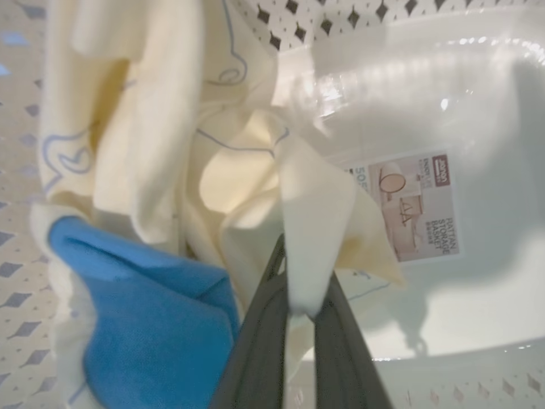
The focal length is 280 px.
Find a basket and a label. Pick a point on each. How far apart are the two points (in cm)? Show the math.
Basket: at (535, 273), depth ~ 14.9 cm
Label: at (416, 208), depth ~ 14.8 cm
Gap across the image ~ 7.8 cm
Depth gap = 14.9 - 14.8 = 0.1 cm
Straight-line distance = sqrt(gap across the image**2 + depth gap**2) = sqrt(7.8**2 + 0.1**2) = 7.8 cm
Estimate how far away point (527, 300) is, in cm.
15.2
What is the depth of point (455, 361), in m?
0.15
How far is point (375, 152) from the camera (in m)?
0.15
